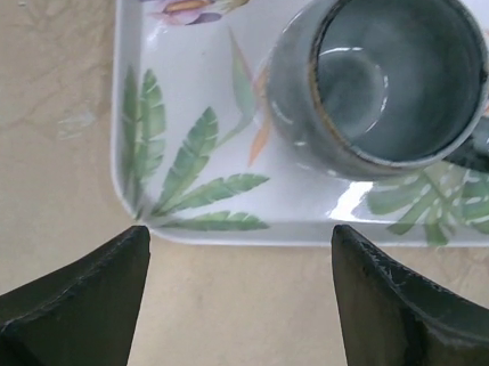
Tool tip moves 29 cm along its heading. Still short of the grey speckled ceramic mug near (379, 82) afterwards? No
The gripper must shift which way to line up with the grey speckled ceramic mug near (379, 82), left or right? right
